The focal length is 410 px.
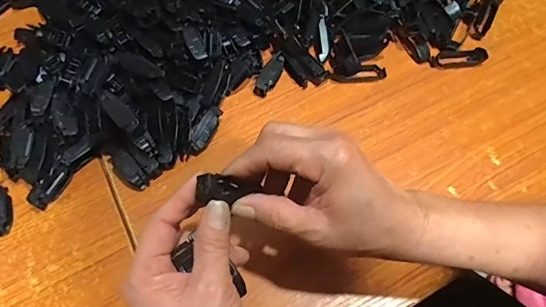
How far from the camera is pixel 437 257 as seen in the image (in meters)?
0.271

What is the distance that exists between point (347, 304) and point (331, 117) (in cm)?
18.0

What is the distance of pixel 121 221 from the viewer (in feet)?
1.241

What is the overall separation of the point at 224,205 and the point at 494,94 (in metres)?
0.320

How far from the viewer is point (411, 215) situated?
10.54 inches

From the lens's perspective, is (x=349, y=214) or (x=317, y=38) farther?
(x=317, y=38)

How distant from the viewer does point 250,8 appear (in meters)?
0.454

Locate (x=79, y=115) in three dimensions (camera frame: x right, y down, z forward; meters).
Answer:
(-0.180, -0.035, 0.383)

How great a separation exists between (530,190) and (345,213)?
0.229 m

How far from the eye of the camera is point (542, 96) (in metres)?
0.426

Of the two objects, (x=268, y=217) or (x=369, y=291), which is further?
(x=369, y=291)

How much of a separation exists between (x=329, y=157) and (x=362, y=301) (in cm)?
15.2

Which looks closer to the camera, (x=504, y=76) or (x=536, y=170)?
(x=536, y=170)

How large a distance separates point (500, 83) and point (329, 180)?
0.287 meters

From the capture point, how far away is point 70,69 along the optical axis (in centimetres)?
39.9

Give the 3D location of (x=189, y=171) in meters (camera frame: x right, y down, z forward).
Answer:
(-0.081, 0.017, 0.401)

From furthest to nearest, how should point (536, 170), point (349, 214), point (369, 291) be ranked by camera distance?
1. point (536, 170)
2. point (369, 291)
3. point (349, 214)

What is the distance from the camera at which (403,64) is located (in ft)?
1.487

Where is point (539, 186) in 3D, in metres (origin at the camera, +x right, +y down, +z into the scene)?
(0.247, 0.031, 0.383)

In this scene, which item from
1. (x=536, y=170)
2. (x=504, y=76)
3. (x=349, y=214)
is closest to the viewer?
(x=349, y=214)

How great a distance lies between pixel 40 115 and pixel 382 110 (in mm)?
336

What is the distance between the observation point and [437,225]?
0.270 metres

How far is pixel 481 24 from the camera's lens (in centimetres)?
46.2
